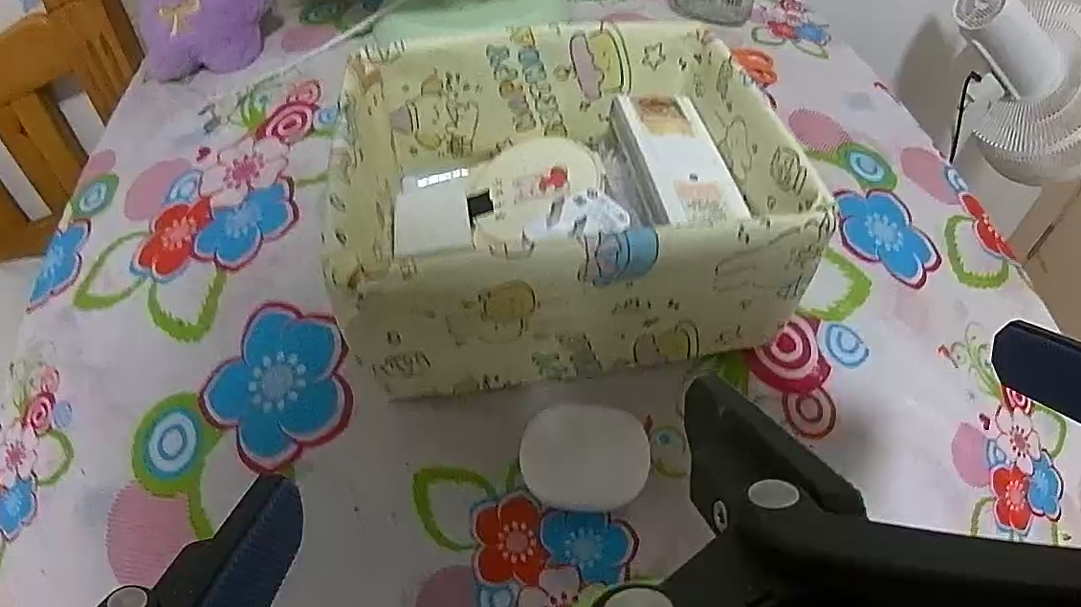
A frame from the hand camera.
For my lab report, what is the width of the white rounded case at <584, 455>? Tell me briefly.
About 5.6 centimetres.
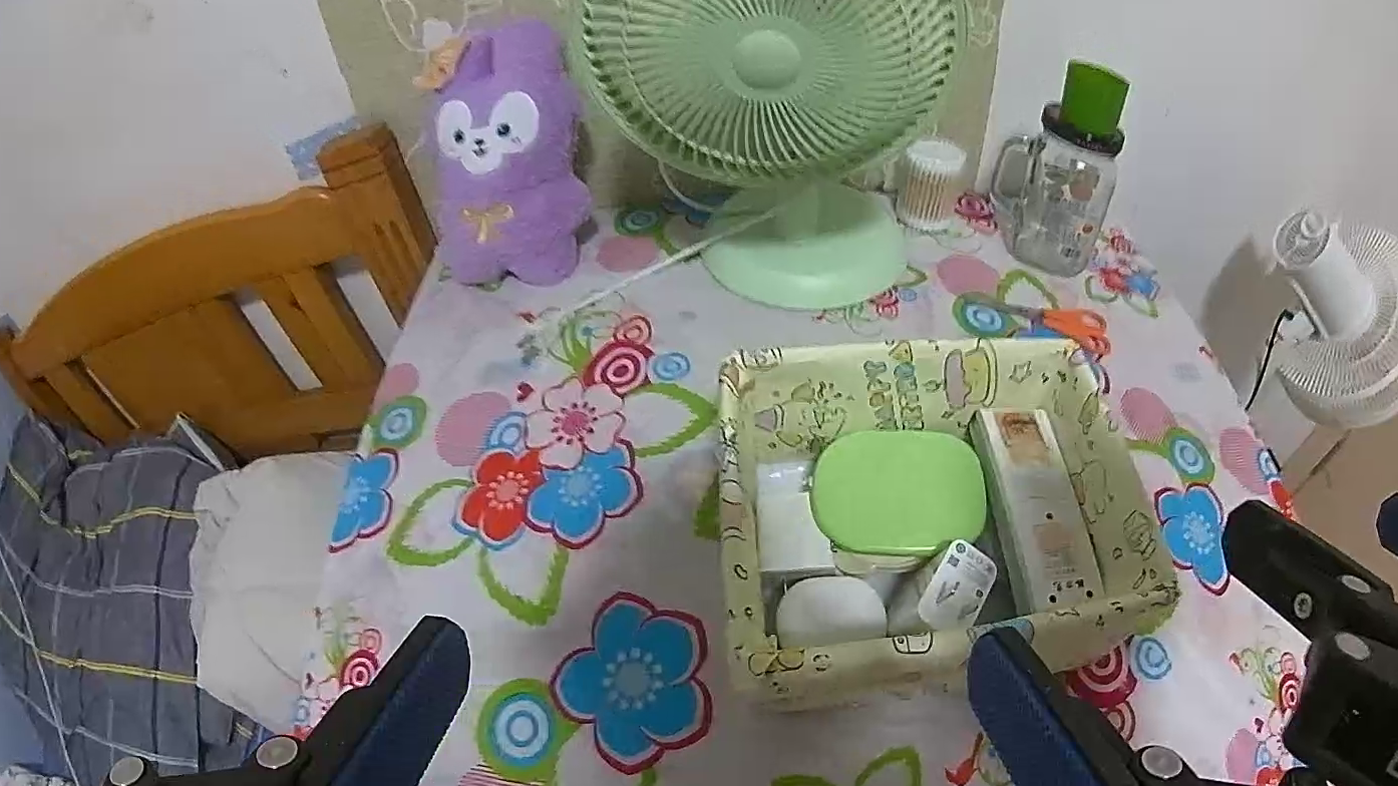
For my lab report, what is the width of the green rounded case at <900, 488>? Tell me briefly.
About 9.2 centimetres.
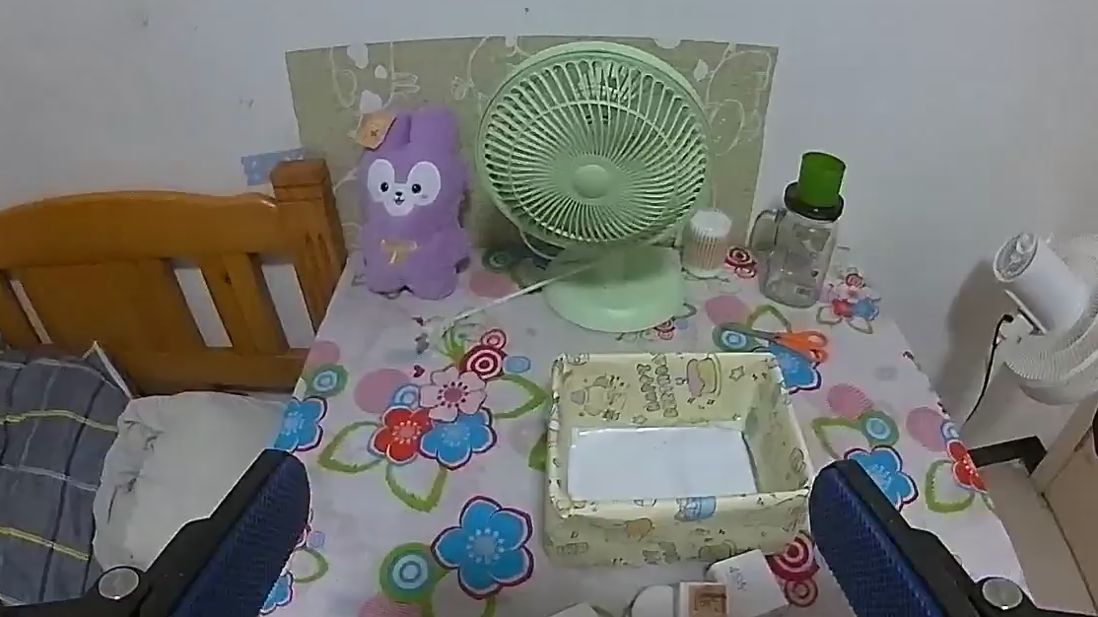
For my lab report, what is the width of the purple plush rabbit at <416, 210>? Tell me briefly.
About 12.3 centimetres.
